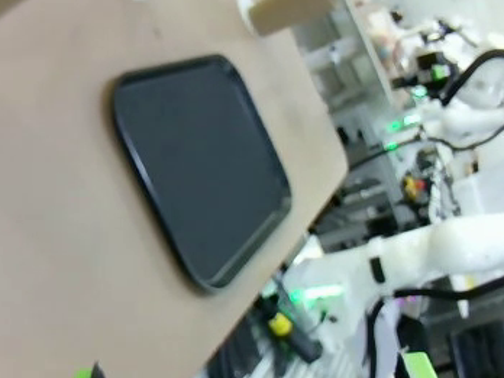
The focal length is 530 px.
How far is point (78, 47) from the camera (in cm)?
52.3
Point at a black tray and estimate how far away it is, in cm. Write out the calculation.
Location: (193, 133)
Edge pixels: (161, 67), (250, 256)
Apparent size = √((250 - 161)² + (256 - 67)²) = 209 px
Actual size ≈ 26.2 cm
Depth = focal length · actual size / apparent size = 530 · 26.2 / 209 = 66.4 cm
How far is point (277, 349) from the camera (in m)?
0.95
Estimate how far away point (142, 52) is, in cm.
61.8
